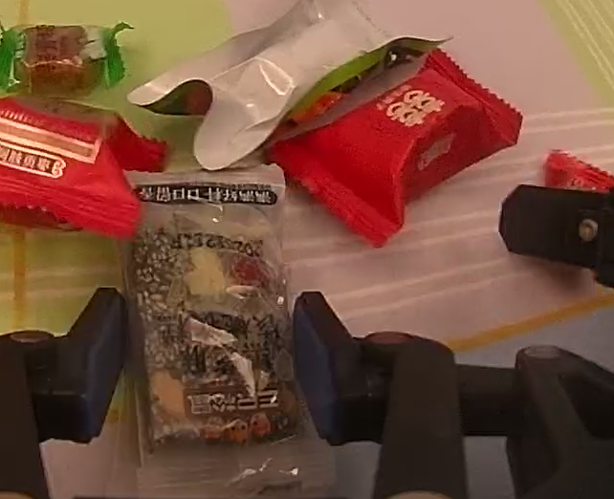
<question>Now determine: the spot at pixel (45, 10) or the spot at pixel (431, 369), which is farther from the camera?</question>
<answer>spot at pixel (45, 10)</answer>
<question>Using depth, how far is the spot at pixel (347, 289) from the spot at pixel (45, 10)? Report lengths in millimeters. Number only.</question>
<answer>137</answer>
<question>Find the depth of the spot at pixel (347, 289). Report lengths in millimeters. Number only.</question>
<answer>197</answer>
